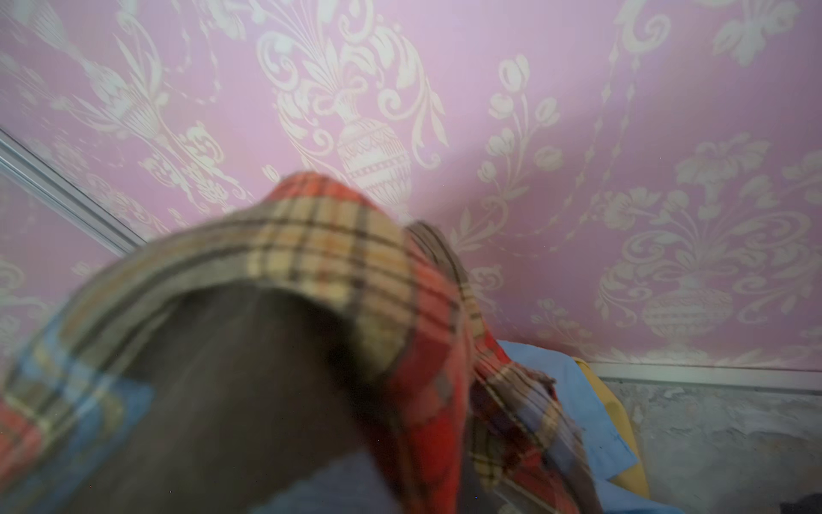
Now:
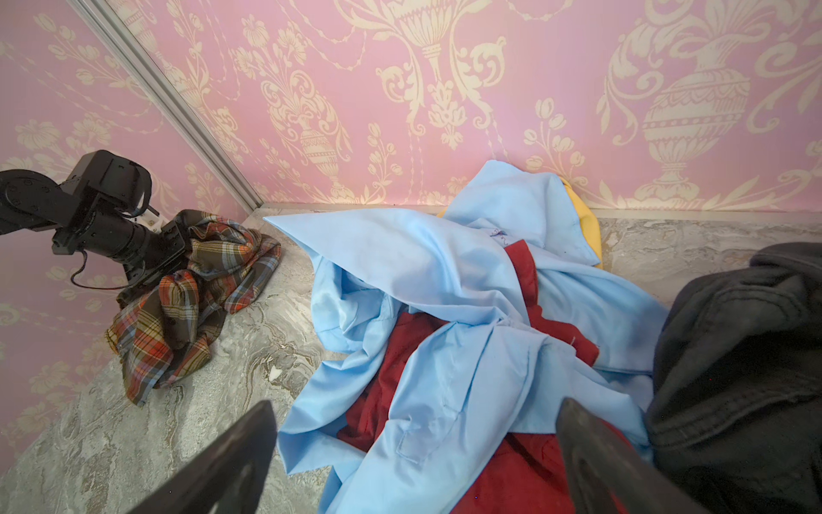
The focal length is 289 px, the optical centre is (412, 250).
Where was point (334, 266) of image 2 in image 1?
out of view
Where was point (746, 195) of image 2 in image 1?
[754, 358]
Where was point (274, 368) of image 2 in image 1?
out of view
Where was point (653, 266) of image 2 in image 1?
[685, 454]
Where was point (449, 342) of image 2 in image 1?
out of view
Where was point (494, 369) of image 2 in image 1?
out of view
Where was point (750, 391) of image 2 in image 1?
out of view
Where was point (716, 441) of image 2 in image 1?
out of view
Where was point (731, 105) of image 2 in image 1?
[719, 307]
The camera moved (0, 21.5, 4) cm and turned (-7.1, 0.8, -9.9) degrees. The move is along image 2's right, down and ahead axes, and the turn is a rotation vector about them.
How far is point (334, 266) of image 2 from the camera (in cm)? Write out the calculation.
In image 1: out of view, so can't triangulate
Estimated depth ≈ 24.7 cm
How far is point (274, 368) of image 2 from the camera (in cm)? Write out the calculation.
In image 1: out of view, so can't triangulate
Estimated depth ≈ 40.3 cm
